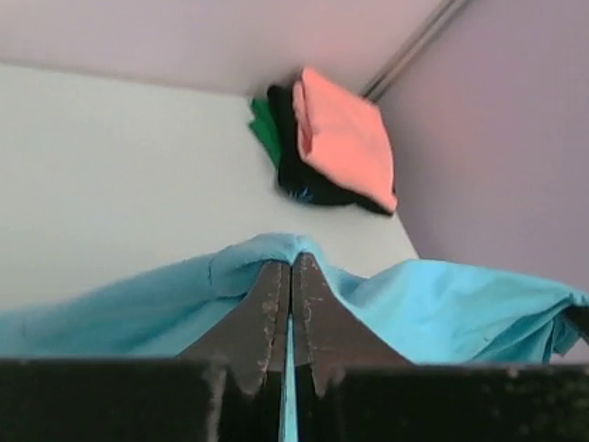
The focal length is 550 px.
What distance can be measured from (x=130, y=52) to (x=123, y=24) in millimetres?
53

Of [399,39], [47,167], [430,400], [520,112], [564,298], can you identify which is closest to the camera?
[430,400]

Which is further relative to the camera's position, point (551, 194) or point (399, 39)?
point (399, 39)

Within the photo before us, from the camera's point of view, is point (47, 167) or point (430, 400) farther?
point (47, 167)

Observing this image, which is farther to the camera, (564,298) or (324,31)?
(324,31)

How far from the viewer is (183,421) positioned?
32mm

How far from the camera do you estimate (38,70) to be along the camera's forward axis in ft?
2.405

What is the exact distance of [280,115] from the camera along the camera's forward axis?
0.935 m

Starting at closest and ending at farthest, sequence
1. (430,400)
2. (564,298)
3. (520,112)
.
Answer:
(430,400), (564,298), (520,112)

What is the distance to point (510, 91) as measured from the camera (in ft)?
2.926

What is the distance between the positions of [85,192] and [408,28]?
2.144 ft

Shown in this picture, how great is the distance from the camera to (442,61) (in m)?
0.991

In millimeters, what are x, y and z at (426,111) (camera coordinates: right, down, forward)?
(250, -209, 1024)

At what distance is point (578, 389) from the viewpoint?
0.033 m

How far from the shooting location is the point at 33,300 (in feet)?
1.875

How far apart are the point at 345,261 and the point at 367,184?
0.138m

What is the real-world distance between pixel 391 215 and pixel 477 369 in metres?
0.974

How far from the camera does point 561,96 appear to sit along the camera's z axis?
0.827m

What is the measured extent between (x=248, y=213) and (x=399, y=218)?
38.8cm

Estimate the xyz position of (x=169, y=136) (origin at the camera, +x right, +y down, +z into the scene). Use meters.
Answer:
(-0.186, -0.126, 0.804)

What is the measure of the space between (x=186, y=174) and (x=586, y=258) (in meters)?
0.605

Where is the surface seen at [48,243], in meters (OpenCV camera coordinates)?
(-0.277, 0.025, 0.613)

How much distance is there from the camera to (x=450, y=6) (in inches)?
37.52
